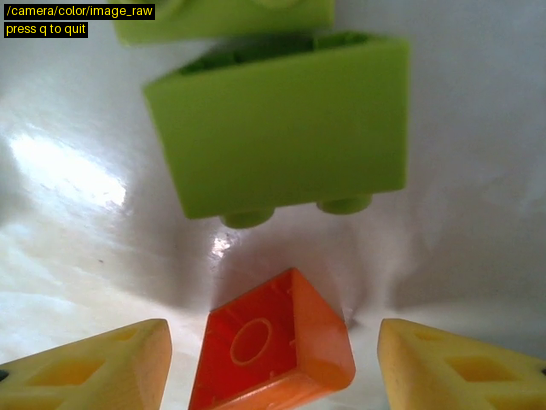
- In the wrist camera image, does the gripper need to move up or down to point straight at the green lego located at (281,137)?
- up
